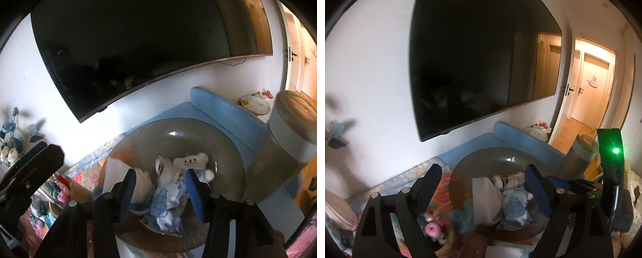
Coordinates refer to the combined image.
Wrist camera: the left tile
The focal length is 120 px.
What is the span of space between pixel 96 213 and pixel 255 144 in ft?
1.12

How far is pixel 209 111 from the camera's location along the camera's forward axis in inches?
14.95

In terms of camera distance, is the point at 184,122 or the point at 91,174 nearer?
the point at 184,122

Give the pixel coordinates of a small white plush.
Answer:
(190, 159)

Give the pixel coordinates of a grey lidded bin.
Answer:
[291, 129]

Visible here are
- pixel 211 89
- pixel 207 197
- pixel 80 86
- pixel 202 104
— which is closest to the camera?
pixel 207 197

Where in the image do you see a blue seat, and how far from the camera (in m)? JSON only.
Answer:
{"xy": [217, 111], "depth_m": 0.346}

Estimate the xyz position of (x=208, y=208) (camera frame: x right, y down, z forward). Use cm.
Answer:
(3.1, 4.4, 6.5)

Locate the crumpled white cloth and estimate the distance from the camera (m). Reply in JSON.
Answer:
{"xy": [142, 186], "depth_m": 0.229}

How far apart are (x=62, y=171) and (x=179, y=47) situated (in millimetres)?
613

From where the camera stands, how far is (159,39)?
0.21m

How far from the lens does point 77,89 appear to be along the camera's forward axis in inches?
8.17

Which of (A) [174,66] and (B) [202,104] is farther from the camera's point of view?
(B) [202,104]

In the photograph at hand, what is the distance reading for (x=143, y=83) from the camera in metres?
0.26

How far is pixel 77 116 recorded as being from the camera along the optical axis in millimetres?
240

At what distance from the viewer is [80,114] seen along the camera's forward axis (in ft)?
0.79

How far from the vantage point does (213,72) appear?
1.400ft

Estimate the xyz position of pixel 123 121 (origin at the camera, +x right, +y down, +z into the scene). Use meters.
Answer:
(-0.123, -0.063, 0.403)

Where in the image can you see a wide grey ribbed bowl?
(198, 130)

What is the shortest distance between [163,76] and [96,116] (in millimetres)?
236

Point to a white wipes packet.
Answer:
(118, 168)

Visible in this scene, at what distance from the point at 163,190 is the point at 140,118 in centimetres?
28.3

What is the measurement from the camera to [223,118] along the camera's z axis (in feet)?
1.10
